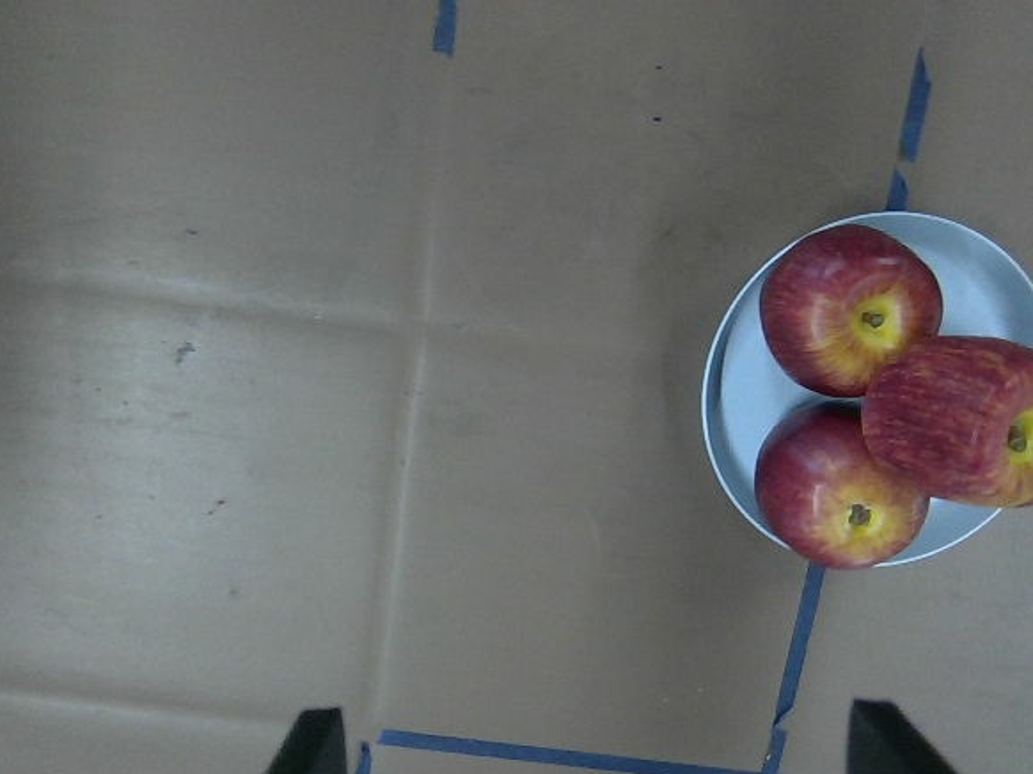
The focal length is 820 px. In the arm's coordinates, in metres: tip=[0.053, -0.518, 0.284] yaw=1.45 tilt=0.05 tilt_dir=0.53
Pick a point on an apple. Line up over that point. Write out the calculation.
Apple: at (849, 297)
Where the gripper would land: (542, 461)
Error right in the image ≈ 0.132 m
Error up in the image ≈ 0.084 m
Image right, in the arm's axes = (cos(yaw), sin(yaw)) = (cos(1.45), sin(1.45)) = (0.121, 0.993)
Image up, in the arm's axes = (-sin(yaw), cos(yaw)) = (-0.993, 0.121)
Move = error right * image right + error up * image up = 0.132 * (0.121, 0.993) + 0.084 * (-0.993, 0.121) = (-0.067, 0.141) m
Goal = tip + move = (0.053, -0.518) + (-0.067, 0.141) = (-0.014, -0.377) m
Distance to move = sqrt((-0.067)^2 + 0.141^2) = 0.156 m
Already lined up (within 0.02 m)? 0.156 >= 0.02, so no
